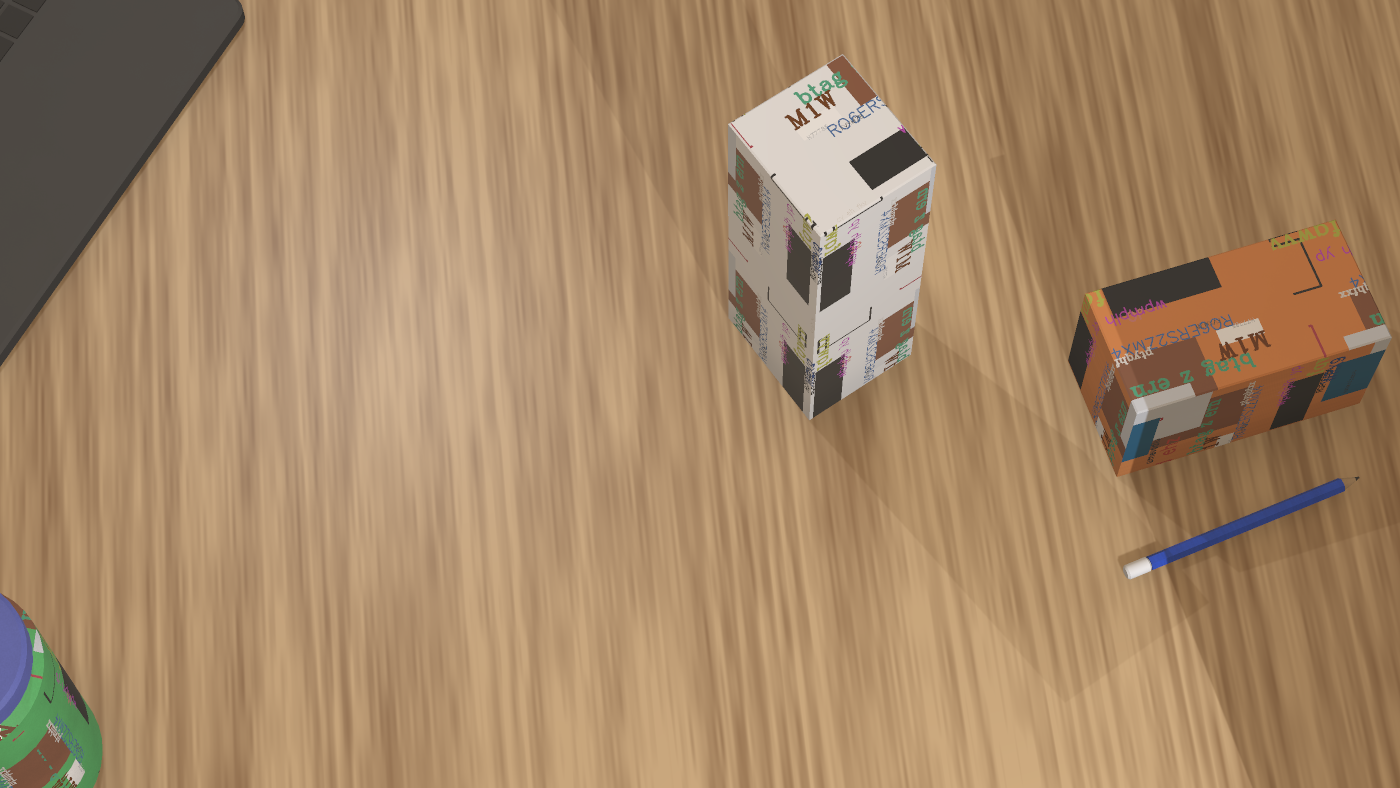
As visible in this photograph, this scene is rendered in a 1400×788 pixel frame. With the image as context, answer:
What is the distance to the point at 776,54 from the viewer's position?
149.1 centimetres

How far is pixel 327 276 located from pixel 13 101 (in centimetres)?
19.9

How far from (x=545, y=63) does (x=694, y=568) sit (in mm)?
304

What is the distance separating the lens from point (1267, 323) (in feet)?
4.37

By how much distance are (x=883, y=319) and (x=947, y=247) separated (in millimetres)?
107

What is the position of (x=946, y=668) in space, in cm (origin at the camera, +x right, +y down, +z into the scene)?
(12.0, 13.4, 134.1)

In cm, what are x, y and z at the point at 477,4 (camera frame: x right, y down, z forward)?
(-12.2, -21.3, 150.6)

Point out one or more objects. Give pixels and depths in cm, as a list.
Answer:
- box (1227, 347): 132.7 cm

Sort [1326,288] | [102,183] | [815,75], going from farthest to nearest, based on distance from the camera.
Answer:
[102,183] > [1326,288] > [815,75]

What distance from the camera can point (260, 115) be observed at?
147.8 centimetres

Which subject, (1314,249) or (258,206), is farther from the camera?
(258,206)

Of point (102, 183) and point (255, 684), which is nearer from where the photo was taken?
point (255, 684)

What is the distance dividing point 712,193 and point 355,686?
32.4 cm

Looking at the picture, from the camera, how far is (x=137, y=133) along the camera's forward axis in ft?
4.79

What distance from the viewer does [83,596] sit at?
4.468 ft

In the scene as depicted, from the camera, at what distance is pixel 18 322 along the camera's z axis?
1.41m

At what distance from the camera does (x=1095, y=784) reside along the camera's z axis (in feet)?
4.32

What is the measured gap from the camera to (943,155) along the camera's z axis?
4.799 ft
